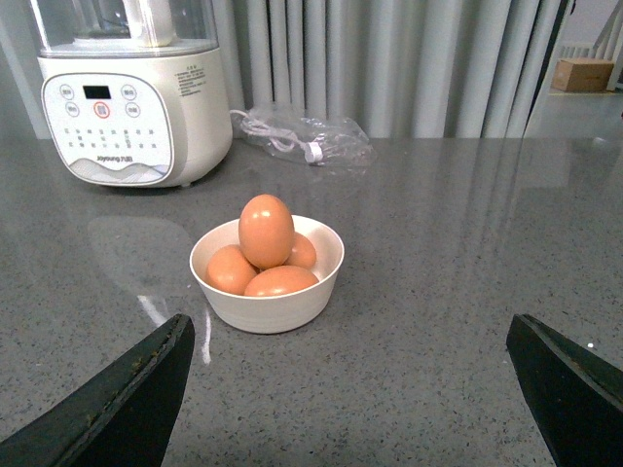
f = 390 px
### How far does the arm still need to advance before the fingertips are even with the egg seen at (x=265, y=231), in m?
approximately 0.167m

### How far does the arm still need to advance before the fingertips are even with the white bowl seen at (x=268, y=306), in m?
approximately 0.124m

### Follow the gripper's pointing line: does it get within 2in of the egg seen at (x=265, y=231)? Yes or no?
no

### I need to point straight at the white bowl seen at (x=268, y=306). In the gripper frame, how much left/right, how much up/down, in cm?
3.8cm left / 9.8cm down

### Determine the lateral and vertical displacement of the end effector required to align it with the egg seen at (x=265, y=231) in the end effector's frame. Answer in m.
0.042m left / 0.065m down

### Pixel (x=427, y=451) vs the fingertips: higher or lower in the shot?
lower

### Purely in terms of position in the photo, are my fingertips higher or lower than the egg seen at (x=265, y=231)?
lower

